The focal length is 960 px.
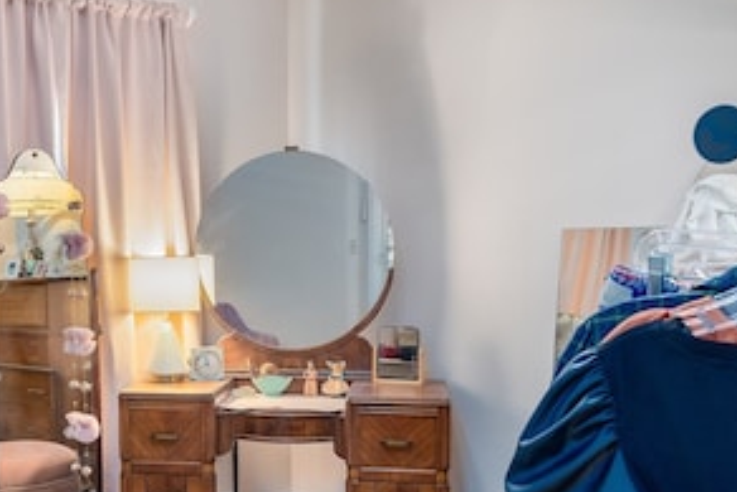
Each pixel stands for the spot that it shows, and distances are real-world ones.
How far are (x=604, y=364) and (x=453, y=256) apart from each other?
2766 mm

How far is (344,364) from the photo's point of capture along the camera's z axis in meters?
3.94

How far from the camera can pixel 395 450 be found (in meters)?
3.41

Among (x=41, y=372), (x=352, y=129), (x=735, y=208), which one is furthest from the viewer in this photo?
(x=352, y=129)

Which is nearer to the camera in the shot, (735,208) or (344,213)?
(735,208)

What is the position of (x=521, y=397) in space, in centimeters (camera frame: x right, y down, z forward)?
(54, 55, 362)

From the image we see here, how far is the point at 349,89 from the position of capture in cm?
423

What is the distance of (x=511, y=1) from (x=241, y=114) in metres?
1.34

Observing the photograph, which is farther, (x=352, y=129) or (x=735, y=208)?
(x=352, y=129)

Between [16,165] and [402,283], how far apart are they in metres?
1.65

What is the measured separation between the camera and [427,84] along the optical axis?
3928mm

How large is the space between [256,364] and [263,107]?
4.00 ft

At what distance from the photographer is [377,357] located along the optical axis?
3719 millimetres

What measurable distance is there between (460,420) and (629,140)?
126 centimetres

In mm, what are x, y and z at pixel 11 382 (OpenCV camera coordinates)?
(-1312, 504, 3379)

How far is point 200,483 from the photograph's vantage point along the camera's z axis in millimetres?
3422

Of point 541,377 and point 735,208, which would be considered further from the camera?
point 541,377

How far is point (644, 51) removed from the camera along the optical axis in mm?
3253

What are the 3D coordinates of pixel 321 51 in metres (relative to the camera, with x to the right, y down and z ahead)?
(-0.22, -0.89, 4.36)

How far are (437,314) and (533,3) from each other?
4.08 ft

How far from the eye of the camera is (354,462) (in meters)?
3.43

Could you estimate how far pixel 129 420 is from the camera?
3.42 metres

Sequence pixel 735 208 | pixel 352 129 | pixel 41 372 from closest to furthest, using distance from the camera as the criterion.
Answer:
pixel 735 208, pixel 41 372, pixel 352 129
